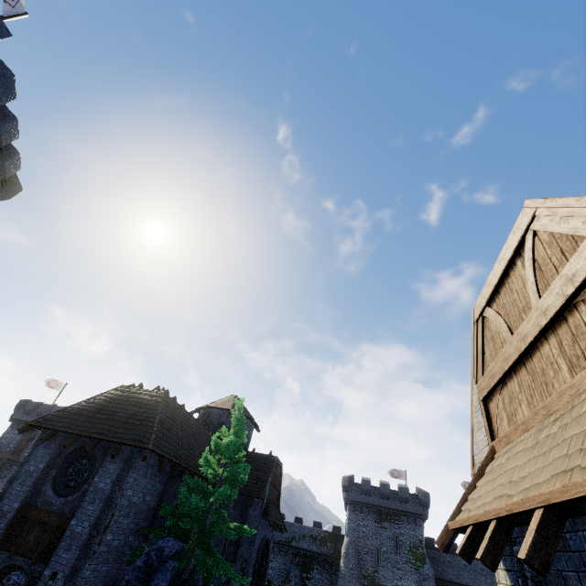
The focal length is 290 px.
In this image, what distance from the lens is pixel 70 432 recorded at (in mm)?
13914

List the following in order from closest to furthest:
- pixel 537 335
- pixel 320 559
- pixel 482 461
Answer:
pixel 537 335 < pixel 482 461 < pixel 320 559

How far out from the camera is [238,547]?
20.0 metres

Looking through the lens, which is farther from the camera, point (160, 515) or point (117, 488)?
point (160, 515)

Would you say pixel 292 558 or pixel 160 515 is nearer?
pixel 160 515

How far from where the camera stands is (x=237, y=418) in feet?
54.7

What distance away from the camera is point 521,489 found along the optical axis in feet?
11.8

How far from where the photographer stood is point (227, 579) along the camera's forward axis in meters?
19.0

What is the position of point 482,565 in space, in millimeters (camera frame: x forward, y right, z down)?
(37469, 24179, 34834)

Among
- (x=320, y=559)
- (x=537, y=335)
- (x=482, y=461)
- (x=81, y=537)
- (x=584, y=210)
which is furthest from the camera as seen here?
(x=320, y=559)

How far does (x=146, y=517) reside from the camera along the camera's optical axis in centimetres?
1382

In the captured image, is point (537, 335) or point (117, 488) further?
point (117, 488)

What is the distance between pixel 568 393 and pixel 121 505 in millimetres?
15635

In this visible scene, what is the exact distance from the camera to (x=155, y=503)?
14.3 meters

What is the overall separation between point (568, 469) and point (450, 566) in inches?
2030

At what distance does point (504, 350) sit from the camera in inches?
213

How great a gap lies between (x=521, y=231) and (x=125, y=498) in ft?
54.3

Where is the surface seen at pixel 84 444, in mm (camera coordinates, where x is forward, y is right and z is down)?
(14039, -9981, 7261)

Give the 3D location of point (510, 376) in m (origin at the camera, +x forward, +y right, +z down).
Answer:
(5.38, 3.99, 1.54)

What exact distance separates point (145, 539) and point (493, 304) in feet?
57.5

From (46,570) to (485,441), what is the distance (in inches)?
618

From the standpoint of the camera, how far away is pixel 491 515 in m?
3.90

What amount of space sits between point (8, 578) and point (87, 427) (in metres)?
6.10
